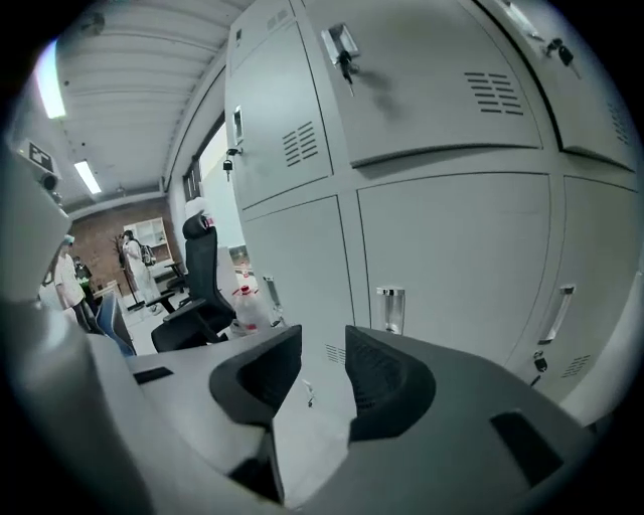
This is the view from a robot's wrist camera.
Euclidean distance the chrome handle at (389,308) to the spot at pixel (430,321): 6.6cm.
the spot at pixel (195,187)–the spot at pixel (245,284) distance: 223.6cm.
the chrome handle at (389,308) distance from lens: 22.3cm.
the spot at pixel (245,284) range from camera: 156.5cm.
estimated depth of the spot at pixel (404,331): 21.9cm.
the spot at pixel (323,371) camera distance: 38.7cm.
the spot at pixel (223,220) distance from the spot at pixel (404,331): 239.8cm.
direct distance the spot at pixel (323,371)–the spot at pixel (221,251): 126.0cm.
